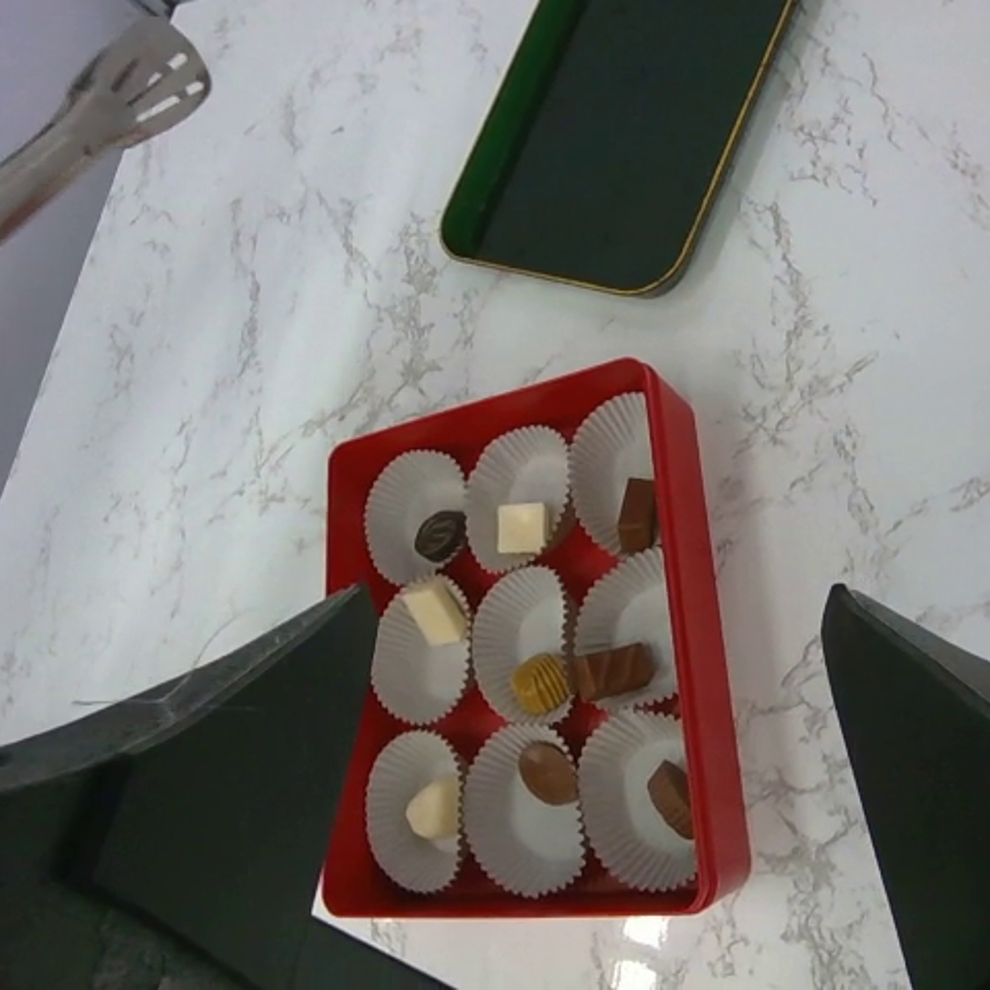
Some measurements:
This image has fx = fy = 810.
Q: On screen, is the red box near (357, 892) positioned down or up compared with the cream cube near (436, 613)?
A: down
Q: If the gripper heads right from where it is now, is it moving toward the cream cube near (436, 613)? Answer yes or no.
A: no
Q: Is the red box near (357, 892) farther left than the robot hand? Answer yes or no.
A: yes
